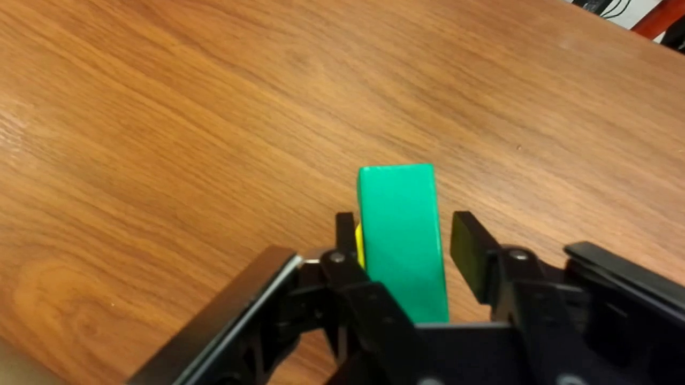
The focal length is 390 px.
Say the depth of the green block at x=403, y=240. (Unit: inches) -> Roughly 6.0 inches from the viewpoint.
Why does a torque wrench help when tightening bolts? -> It lets you tighten a bolt to a set torque so it is neither too loose nor too tight.
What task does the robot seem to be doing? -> Picking up or placing a block
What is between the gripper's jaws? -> A green block
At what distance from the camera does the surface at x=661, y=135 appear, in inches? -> About 9.4 inches from the camera.
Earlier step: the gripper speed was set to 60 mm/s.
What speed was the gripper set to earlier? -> 60 mm/s
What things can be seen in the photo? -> Green block, something yellow, wooden table, black gripper
